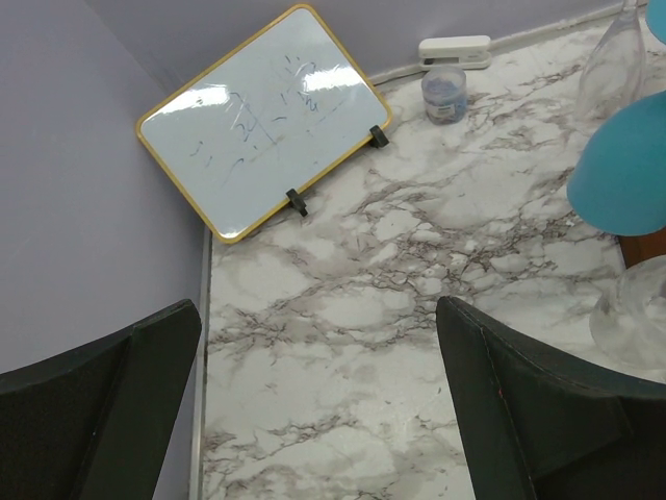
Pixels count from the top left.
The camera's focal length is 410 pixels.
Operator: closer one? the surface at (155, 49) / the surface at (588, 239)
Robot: The surface at (588, 239)
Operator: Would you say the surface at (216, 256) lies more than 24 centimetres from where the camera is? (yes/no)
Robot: Yes
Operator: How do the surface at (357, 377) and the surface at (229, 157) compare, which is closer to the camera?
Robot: The surface at (357, 377)
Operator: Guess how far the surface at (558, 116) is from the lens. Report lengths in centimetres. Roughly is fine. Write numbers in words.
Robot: Fifty-three centimetres
